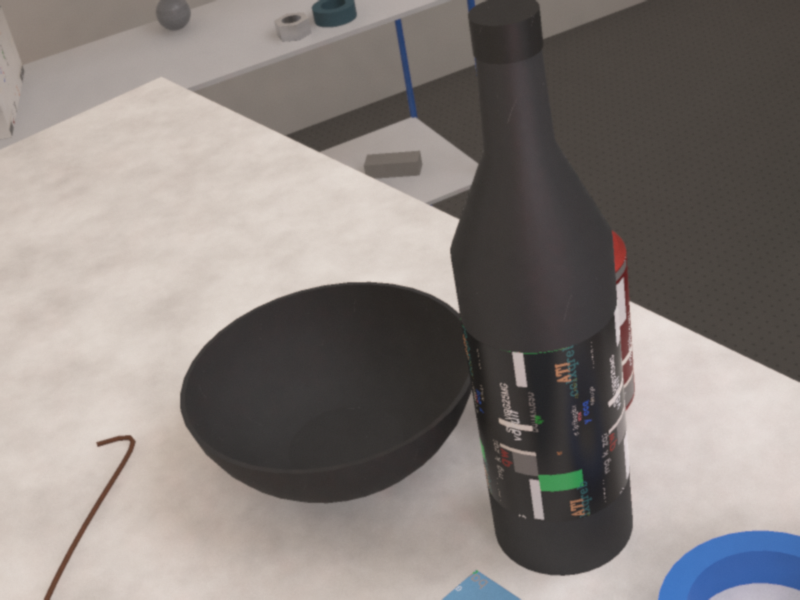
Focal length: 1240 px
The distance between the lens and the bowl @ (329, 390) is 80.2 centimetres.
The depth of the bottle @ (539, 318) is 56.0 centimetres.
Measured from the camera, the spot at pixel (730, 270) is 238.6 centimetres away.
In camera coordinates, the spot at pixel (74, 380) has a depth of 87.0 centimetres.
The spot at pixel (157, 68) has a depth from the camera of 152.1 centimetres.
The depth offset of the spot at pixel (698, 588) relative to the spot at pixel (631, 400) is -13.5 centimetres.
